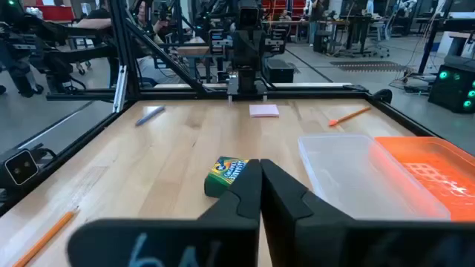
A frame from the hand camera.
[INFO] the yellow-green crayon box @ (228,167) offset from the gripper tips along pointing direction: 23.6 cm
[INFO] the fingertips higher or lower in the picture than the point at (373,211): higher
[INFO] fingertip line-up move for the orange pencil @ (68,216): left 23.4 cm and down 16.1 cm
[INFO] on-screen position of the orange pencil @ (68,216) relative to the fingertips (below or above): below
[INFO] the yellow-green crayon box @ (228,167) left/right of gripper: left
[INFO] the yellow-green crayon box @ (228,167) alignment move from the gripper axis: left 2.2 cm and down 12.5 cm
